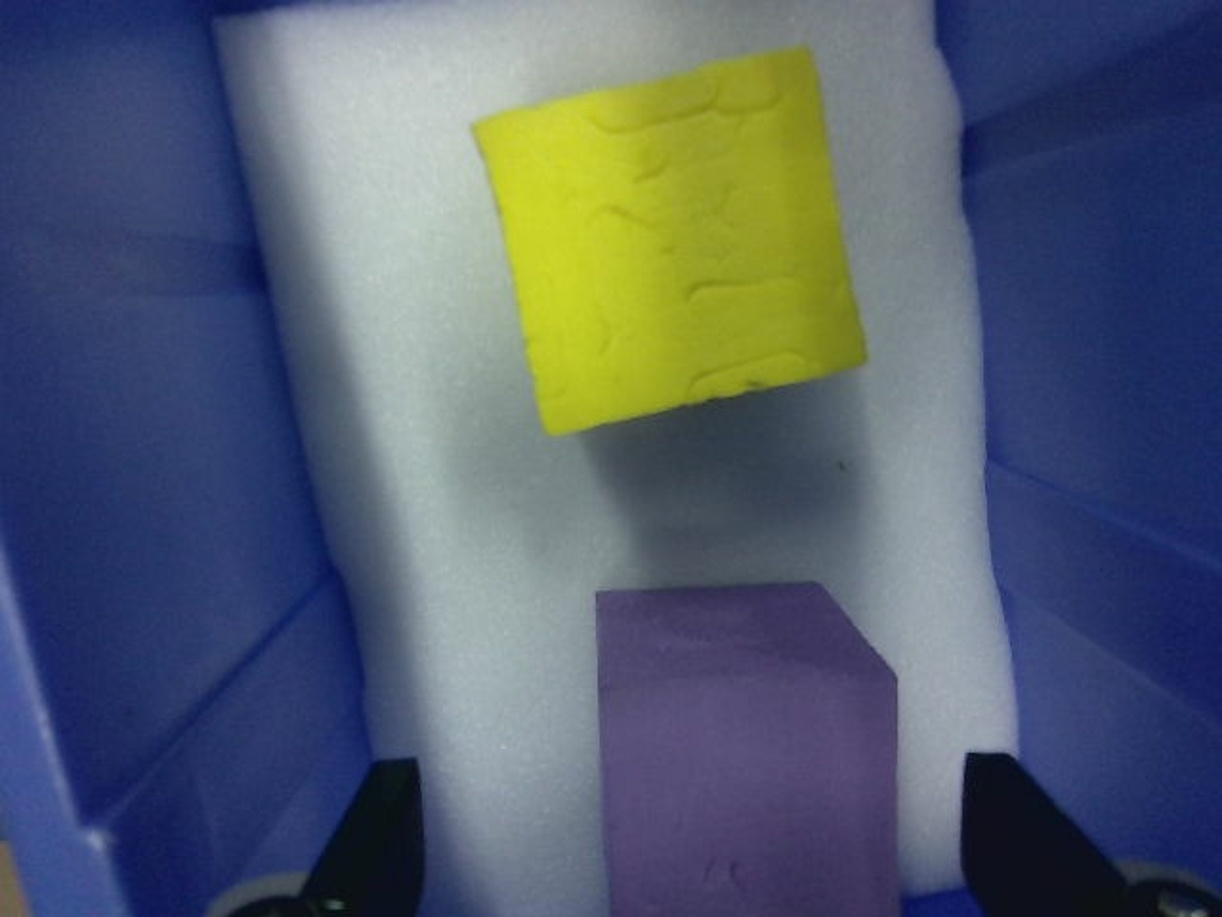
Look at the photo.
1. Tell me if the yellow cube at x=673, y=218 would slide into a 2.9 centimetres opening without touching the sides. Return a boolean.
false
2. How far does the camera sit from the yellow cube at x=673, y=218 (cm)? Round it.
around 16 centimetres
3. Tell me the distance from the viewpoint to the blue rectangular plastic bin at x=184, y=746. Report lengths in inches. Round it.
around 6 inches
